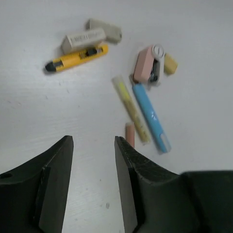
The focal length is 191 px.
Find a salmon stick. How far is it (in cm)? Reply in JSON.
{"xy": [129, 133], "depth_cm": 29.1}
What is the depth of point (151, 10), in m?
0.337
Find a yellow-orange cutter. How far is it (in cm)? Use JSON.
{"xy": [75, 57], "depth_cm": 26.0}
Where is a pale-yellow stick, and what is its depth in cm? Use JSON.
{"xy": [130, 107], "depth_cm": 29.4}
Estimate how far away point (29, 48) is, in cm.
23.8
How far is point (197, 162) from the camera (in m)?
0.365
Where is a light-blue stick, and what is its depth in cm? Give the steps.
Pixel: (151, 117)
Endpoints: (136, 83), (166, 152)
Apparent span = √((166 - 136)² + (152 - 83)²) = 75 px
True span ≈ 12.4 cm
Depth = focal length · true span / apparent span = 191 · 12.4 / 75 = 31.6 cm
